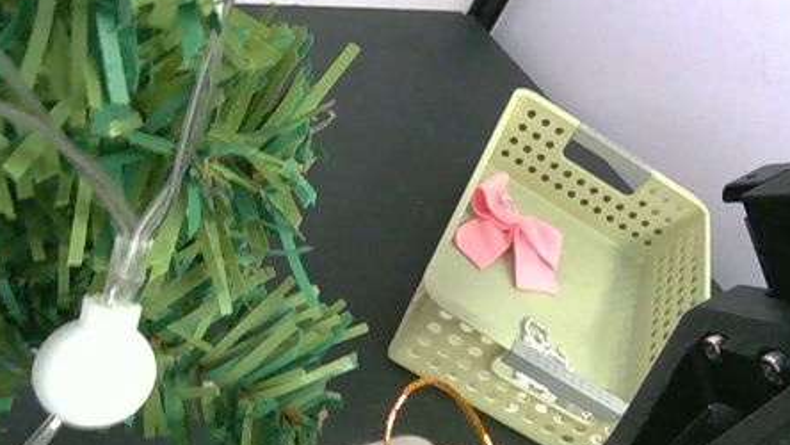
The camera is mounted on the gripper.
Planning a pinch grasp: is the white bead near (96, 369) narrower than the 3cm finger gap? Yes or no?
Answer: yes
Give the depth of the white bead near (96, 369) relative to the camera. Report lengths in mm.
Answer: 94mm
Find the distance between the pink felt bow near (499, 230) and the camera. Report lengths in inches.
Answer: 23.4in
